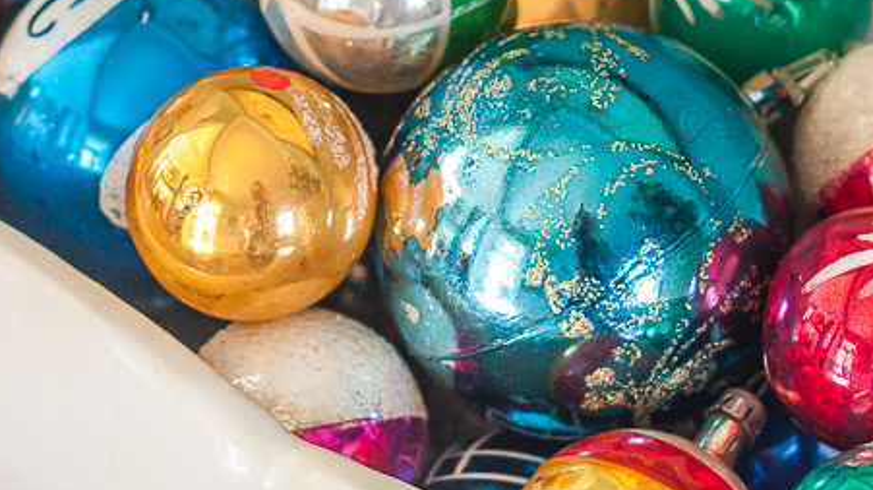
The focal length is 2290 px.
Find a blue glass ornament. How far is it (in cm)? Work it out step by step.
Position in the image: (581, 229)
Endpoints: (430, 372), (732, 86)
Span in the image = √((732 - 430)² + (372 - 86)²) = 416 px
Physical span ≈ 7.2 cm
Distance from the camera = focal length × physical span / span in the image = 2290 × 7.2 / 416 = 39.6 cm
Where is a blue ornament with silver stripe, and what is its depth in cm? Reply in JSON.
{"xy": [105, 93], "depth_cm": 42.4}
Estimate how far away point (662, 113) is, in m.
0.40
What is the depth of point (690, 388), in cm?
40.4
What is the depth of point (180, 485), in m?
0.39
